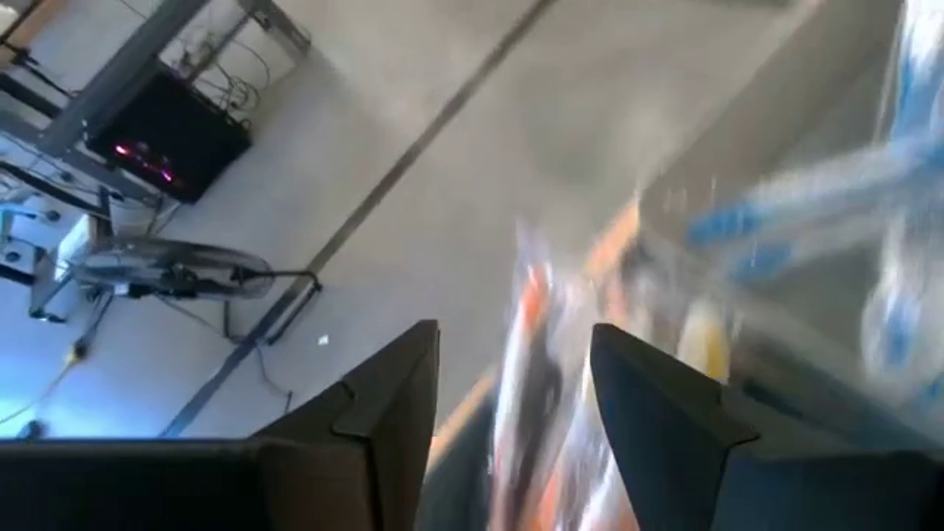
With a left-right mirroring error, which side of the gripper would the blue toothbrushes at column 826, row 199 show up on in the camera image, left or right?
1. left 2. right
1.
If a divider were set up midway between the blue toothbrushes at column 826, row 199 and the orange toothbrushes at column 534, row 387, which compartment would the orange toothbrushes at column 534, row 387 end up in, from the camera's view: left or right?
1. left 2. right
1.
